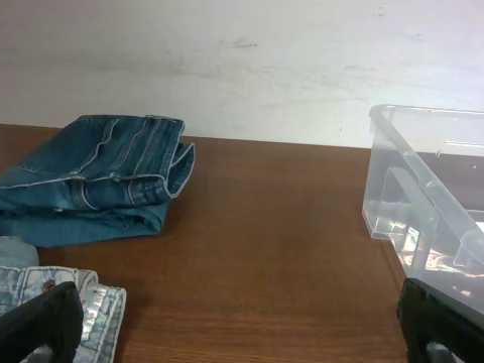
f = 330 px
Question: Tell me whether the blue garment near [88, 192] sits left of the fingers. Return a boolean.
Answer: True

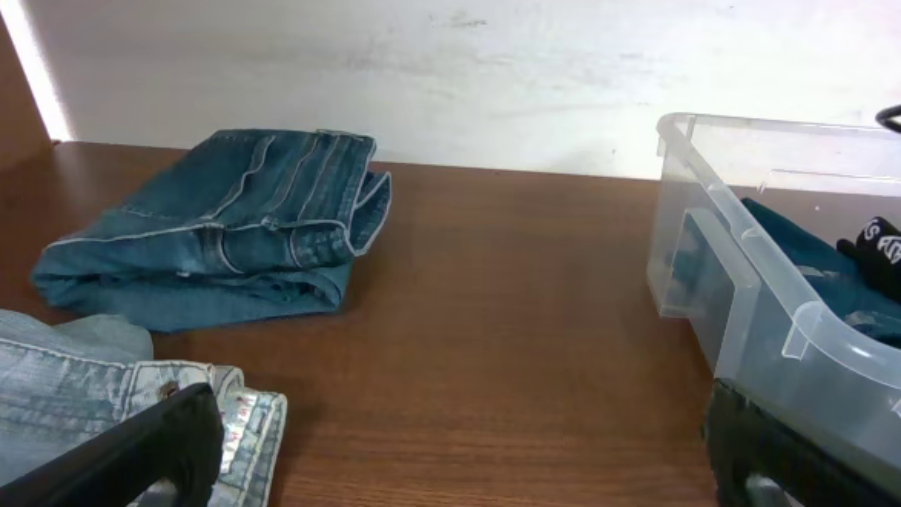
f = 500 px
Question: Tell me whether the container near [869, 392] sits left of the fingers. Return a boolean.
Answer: False

